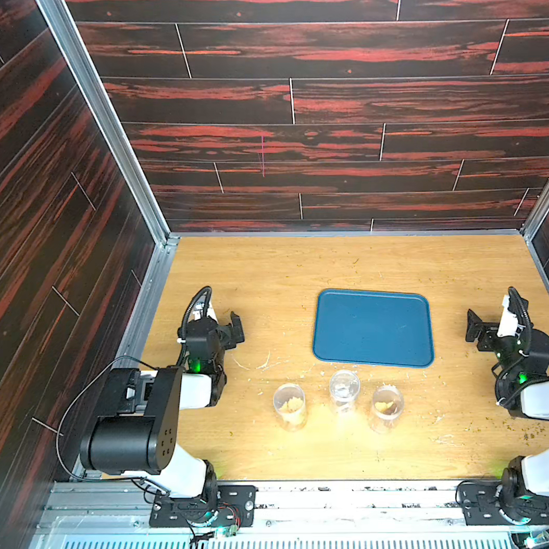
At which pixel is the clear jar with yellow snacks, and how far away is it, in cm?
(289, 398), 81.7 cm
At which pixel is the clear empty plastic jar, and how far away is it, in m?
(345, 384), 0.866 m
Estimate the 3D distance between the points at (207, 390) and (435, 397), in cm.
52.5
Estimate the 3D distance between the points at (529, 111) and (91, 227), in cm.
109.3
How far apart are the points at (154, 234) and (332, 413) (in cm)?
80.2
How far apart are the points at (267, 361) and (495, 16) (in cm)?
90.3
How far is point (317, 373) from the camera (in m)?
0.929
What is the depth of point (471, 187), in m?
1.110
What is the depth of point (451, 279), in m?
1.106
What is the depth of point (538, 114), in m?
0.942
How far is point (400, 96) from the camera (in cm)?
89.0
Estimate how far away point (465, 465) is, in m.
0.804
